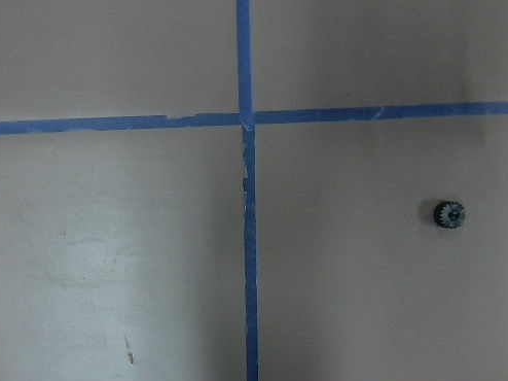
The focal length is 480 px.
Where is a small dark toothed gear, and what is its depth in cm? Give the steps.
Location: (450, 211)
Edges: (434, 214), (465, 214)
Size in pixels = 465 - 434 = 31 px
Actual size ≈ 2.4 cm
Depth = focal length × actual size / size in pixels = 480 × 2.4 / 31 = 37.2 cm
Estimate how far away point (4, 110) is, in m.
0.375
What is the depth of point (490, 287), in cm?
39.6
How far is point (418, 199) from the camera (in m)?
0.385
